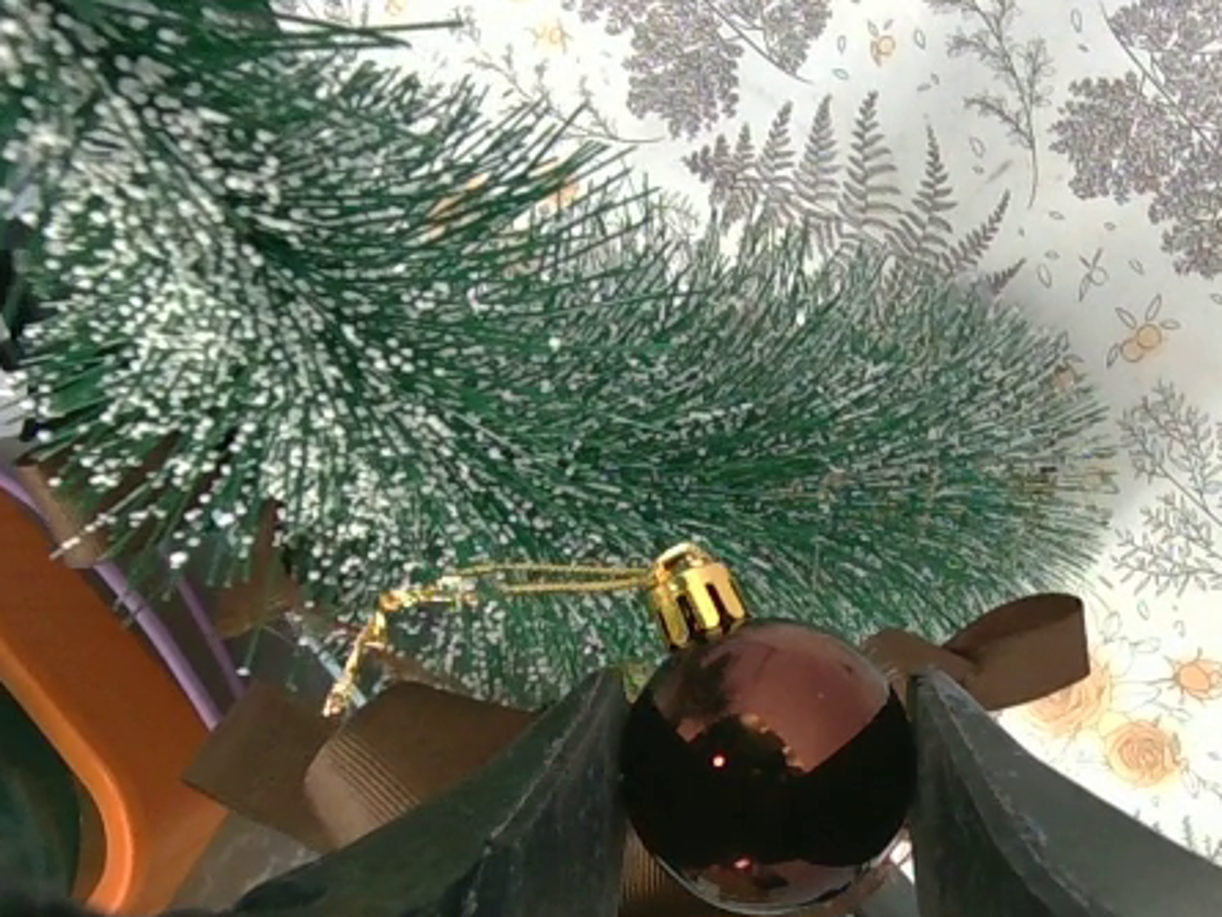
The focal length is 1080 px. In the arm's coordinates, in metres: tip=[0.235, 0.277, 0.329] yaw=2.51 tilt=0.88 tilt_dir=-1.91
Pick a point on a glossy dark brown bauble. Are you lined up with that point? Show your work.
Glossy dark brown bauble: at (767, 739)
Going straight down, the gripper lands at: (761, 698)
Gap right in the picture: about 0.008 m
Gap up in the picture: about -0.002 m
Picture right, in the arm's axes = (cos(yaw), sin(yaw)) = (cos(2.51), sin(2.51)) = (-0.807, 0.590)
Picture up, in the arm's axes = (-sin(yaw), cos(yaw)) = (-0.590, -0.807)
Move = gap right * picture right + gap up * picture up = 0.008 * (-0.807, 0.590) + (-0.002) * (-0.590, -0.807) = (-0.005, 0.006) m
Goal = tip + move = (0.235, 0.277) + (-0.005, 0.006) = (0.230, 0.283) m
Distance to move = sqrt((-0.005)^2 + 0.006^2) = 0.008 m
Lined up (within 0.02 m)? 0.008 < 0.02, so yes
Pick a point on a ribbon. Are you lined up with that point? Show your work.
Ribbon: at (314, 778)
Going straight down, the gripper lands at: (761, 698)
Gap right in the picture: about -0.066 m
Gap up in the picture: about -0.013 m
Picture right, in the arm's axes = (cos(yaw), sin(yaw)) = (cos(2.51), sin(2.51)) = (-0.807, 0.590)
Picture up, in the arm's axes = (-sin(yaw), cos(yaw)) = (-0.590, -0.807)
Move = gap right * picture right + gap up * picture up = -0.066 * (-0.807, 0.590) + (-0.013) * (-0.590, -0.807) = (0.061, -0.028) m
Goal = tip + move = (0.235, 0.277) + (0.061, -0.028) = (0.296, 0.249) m
Distance to move = sqrt(0.061^2 + (-0.028)^2) = 0.067 m
Lined up (within 0.02 m)? 0.067 >= 0.02, so no
